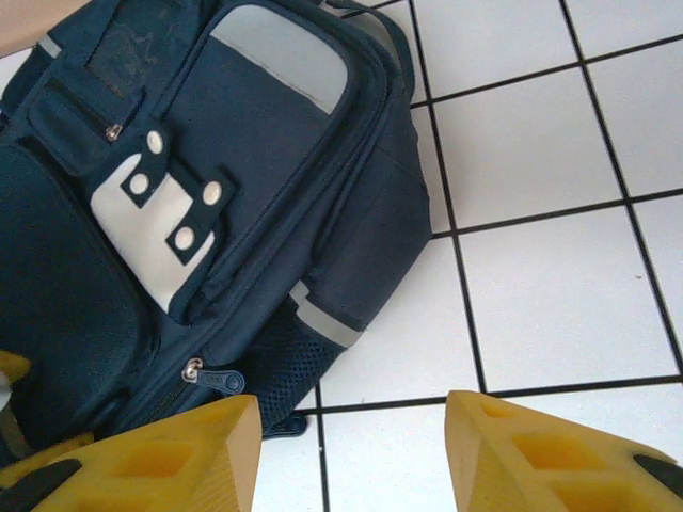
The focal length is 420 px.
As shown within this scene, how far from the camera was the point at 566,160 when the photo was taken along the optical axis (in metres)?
0.26

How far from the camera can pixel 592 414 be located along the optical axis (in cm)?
22.2

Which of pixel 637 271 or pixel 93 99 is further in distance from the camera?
pixel 93 99

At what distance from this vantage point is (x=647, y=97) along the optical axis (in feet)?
0.84

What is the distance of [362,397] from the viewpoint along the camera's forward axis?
259 millimetres

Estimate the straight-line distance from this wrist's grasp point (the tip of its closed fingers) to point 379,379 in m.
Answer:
0.17

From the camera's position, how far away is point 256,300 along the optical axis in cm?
23.5

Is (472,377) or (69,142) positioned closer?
(472,377)

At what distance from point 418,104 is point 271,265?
0.16 metres

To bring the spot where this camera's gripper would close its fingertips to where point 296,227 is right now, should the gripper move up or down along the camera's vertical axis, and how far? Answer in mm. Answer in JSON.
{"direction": "up", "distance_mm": 52}

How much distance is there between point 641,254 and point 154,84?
1.101 ft

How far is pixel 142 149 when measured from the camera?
0.934 ft

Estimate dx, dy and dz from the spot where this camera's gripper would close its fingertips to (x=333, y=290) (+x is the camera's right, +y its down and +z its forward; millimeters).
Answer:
(-6, -19, 129)

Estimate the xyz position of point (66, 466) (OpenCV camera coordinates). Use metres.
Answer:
(-0.042, 0.031, 0.063)

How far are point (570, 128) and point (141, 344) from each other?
297 millimetres

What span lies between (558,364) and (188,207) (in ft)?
0.76

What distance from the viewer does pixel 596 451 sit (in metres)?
0.06

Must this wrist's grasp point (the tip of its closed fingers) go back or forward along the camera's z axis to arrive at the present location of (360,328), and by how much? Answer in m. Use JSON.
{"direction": "forward", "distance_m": 0.134}

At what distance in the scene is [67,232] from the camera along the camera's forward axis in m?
0.29

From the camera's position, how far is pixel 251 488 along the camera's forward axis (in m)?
0.09

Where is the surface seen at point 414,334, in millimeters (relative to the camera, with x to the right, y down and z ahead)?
(45, 46, 260)

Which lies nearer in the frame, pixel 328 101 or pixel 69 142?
pixel 328 101

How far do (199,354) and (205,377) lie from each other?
0.046 ft

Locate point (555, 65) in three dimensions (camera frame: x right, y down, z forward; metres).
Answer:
(0.144, -0.131, 0.280)

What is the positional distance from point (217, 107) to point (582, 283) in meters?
0.25
